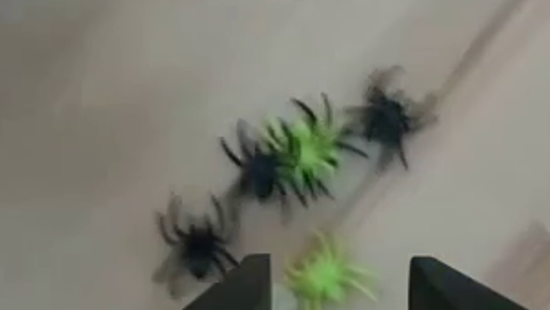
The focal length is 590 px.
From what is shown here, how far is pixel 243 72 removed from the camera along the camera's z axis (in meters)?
0.191

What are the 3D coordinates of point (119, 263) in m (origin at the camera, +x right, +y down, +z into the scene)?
(-0.048, 0.034, 0.183)

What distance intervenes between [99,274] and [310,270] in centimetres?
6.7

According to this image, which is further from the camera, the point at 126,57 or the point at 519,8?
the point at 519,8

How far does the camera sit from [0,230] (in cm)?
17.6

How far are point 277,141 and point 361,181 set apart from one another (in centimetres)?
3.3

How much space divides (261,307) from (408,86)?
137mm

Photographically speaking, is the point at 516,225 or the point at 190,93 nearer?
the point at 190,93

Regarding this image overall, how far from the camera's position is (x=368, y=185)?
19.9cm

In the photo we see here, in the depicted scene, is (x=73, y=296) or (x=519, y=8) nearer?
(x=73, y=296)

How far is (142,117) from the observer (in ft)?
0.606

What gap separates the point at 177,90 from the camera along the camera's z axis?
187mm

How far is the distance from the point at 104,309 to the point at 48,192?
0.040 m

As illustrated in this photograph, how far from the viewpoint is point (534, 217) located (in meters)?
0.212

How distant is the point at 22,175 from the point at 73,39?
4.4 centimetres

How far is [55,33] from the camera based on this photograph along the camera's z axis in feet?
0.591

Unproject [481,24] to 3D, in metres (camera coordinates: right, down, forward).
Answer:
(0.073, -0.046, 0.209)

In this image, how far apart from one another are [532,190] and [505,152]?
0.018m

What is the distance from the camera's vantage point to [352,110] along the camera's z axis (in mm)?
198

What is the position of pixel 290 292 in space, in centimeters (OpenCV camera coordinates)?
(0.5, 4.5, 19.3)

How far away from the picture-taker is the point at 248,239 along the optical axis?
0.191 meters
